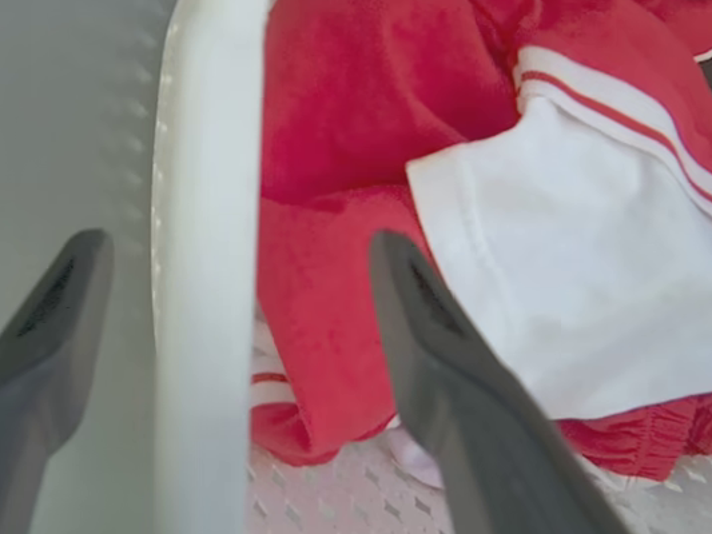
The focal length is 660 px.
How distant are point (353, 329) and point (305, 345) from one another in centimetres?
1.3

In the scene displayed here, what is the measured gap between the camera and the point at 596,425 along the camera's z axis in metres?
0.233

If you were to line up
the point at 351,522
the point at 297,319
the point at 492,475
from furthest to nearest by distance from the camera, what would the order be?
the point at 351,522, the point at 297,319, the point at 492,475

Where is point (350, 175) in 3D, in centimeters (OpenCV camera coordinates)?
(-0.2, -2.4, 17.5)

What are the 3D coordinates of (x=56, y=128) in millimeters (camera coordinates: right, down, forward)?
(-95, -44, 192)

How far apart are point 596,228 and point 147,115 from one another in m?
0.138

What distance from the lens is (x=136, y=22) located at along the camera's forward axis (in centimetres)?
19.6

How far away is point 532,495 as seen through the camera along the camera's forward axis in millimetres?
72

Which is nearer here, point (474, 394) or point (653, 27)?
point (474, 394)

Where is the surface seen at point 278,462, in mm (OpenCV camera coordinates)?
(-26, 64, 219)

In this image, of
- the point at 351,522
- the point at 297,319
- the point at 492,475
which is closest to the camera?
the point at 492,475

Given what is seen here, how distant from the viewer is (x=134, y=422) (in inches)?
9.14

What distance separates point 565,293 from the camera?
19.6 centimetres

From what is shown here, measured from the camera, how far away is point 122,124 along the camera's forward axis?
7.96 inches

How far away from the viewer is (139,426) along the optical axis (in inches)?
9.21

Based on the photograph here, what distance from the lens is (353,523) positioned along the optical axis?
0.212 meters

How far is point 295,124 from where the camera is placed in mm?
174

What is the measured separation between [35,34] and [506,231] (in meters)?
0.149

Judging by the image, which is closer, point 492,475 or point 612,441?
point 492,475

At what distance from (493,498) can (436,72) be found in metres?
0.121

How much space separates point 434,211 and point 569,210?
39mm

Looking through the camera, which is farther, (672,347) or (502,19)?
(672,347)
